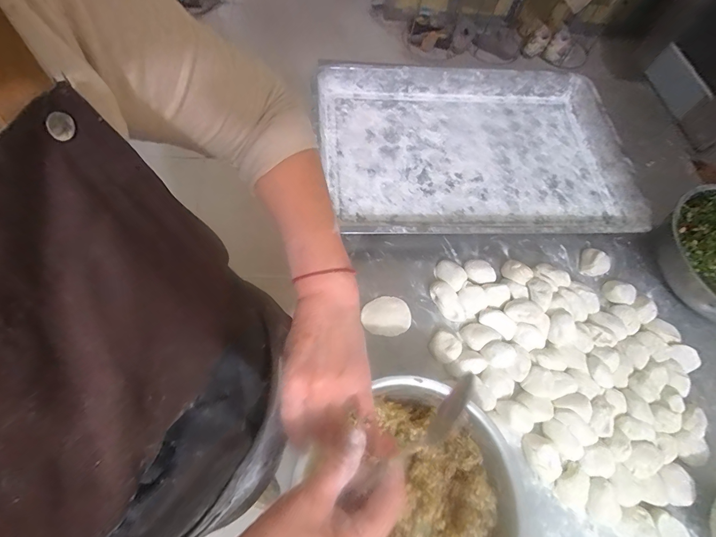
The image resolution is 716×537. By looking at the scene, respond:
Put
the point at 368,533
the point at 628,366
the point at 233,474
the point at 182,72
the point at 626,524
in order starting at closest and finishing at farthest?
the point at 368,533
the point at 182,72
the point at 233,474
the point at 626,524
the point at 628,366

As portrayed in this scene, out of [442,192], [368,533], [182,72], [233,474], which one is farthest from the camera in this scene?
[442,192]

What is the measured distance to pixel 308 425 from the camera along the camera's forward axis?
28.6cm

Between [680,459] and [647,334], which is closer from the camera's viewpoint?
[680,459]

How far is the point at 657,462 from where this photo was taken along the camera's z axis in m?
0.452

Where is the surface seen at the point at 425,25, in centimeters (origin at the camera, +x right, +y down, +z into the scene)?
(37.1, -133.0, 188.4)

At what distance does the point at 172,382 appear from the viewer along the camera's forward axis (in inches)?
7.69

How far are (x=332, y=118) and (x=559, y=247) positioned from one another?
19.23 inches

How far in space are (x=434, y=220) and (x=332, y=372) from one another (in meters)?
0.385

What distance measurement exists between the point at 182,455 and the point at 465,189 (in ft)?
1.918

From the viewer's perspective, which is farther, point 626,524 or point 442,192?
point 442,192

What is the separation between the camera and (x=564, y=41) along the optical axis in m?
1.769

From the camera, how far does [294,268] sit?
0.325 meters

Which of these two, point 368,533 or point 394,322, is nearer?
point 368,533

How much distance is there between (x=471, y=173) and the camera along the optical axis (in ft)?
2.155

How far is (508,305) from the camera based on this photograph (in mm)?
530

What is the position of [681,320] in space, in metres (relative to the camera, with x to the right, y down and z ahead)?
(0.540, 0.087, 0.574)

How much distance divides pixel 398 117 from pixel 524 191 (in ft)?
0.934

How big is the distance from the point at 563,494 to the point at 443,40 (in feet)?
7.202

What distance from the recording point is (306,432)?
286 millimetres

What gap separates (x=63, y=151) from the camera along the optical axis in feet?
0.516

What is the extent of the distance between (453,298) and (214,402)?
1.214 feet

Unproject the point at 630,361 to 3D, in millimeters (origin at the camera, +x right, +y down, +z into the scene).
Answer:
(406, 139, 513)
